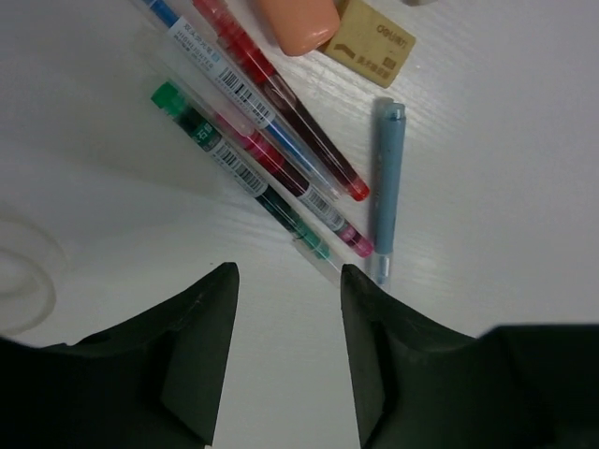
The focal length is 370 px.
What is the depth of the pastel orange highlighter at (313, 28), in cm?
12.7
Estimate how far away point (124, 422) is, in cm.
6.1
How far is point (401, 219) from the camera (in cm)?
20.4
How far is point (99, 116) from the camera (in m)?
0.137
